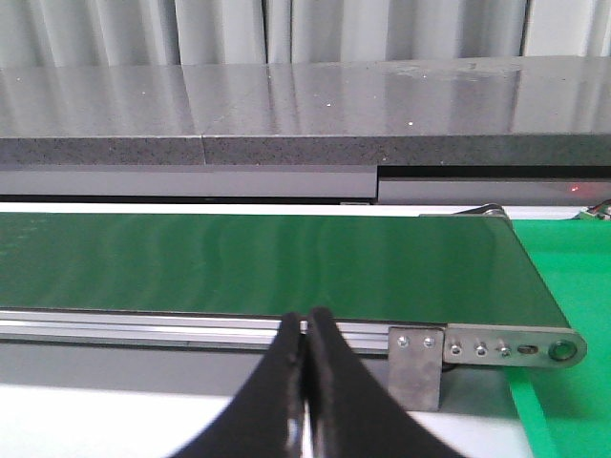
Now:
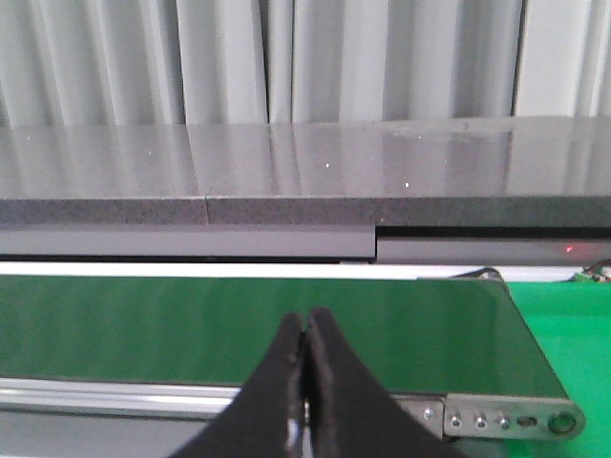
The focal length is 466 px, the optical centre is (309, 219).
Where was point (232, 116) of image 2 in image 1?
[229, 57]
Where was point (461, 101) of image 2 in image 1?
[468, 41]
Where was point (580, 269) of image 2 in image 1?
[585, 208]
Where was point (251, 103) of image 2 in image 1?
[248, 41]
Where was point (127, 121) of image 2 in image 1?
[120, 61]
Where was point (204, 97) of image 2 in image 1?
[199, 35]
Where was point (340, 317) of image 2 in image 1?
[341, 252]
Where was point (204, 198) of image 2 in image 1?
[201, 137]
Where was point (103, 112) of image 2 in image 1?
[95, 51]
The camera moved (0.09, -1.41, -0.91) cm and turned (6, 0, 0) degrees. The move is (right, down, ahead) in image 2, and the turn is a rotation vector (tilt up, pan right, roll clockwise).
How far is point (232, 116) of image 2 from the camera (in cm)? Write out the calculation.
Match in image 1: (229, 57)
Lens distortion: small
With the camera's turn undone = (229, 57) rotated by (-6, 0, 0) degrees = (231, 110)
Shift in y = 110 - 116 = -6 px, too small to triangulate
Estimated depth ≈ 108.6 cm
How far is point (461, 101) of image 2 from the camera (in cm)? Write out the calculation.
Match in image 1: (468, 41)
Lens distortion: small
With the camera's turn undone = (468, 41) rotated by (-6, 0, 0) degrees = (463, 95)
Shift in y = 95 - 101 = -6 px, too small to triangulate
Estimated depth ≈ 105.3 cm
